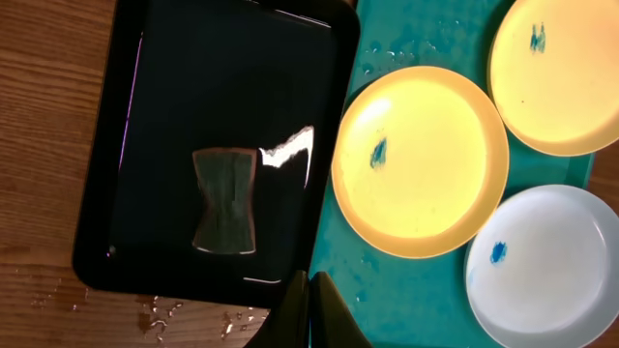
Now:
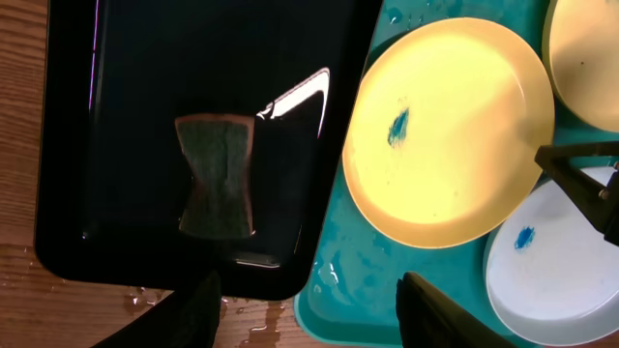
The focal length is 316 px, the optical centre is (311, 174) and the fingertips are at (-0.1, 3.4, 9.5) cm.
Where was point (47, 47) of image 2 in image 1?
[100, 101]
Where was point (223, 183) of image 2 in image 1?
[230, 204]
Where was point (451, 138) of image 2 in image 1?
[424, 163]
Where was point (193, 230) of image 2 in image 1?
[205, 246]
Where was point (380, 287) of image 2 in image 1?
[372, 302]
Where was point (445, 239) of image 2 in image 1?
[426, 250]
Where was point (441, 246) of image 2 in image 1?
[423, 257]
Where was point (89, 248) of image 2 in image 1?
[112, 266]
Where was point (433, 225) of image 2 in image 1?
[416, 239]
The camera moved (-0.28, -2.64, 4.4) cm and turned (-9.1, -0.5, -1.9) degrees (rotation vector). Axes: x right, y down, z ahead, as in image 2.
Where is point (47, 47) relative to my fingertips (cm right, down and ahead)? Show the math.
Match in image 1: (100, 101)
Lens distortion: small
Corrected for the turn = (100, 101) rotated by (9.1, 0.5, 1.9) degrees = (96, 39)
Parallax in x = 96 - 47 = 49 px
Pixels from centre = 96 - 311 = -215 px
Depth = (focal length * move right - pixels from centre * move ahead) / parallax = (316 * (-0.28) - (-215) * 4.4) / 49 = (-88.48 - (-946)) / 49 = 857.52 / 49 = 17.5 cm
Right of the camera ~ -14.8 cm
Down from the camera ~ -7.2 cm
From the fingertips = (right, down, depth) - fingertips = (-14.8, -7.2, 17.5) - (-0.1, 3.4, 9.5) = (-14.7, -10.6, 8.0) cm
Between the fingers? no
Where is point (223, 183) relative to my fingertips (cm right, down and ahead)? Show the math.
Match in image 1: (230, 204)
Lens distortion: small
Corrected for the turn = (230, 204) rotated by (9.1, 0.5, 1.9) degrees = (233, 151)
Parallax in y = 151 - 183 = -32 px
Pixels from centre = 151 - 174 = -23 px
Depth = (focal length * move down - pixels from centre * move ahead) / parallax = (316 * (-2.64) - (-23) * 4.4) / (-32) = (-834.24 - (-101.2)) / (-32) = -733.04 / (-32) = 22.9 cm
Right of the camera = (x - centre x) * depth / focal length = (223 - 311) * 22.9 / 316 = -6.4 cm
Down from the camera = (y - centre y) * depth / focal length = (183 - 174) * 22.9 / 316 = 0.7 cm
From the fingertips = (right, down, depth) - fingertips = (-6.4, 0.7, 22.9) - (-0.1, 3.4, 9.5) = (-6.3, -2.7, 13.4) cm
Between the fingers? no
